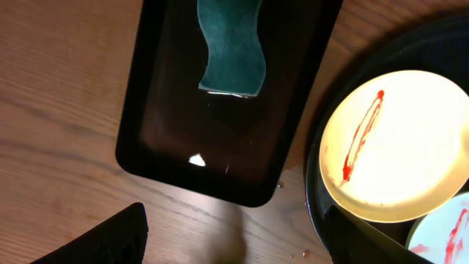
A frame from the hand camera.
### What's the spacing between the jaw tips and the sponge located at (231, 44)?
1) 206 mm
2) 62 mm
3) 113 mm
1

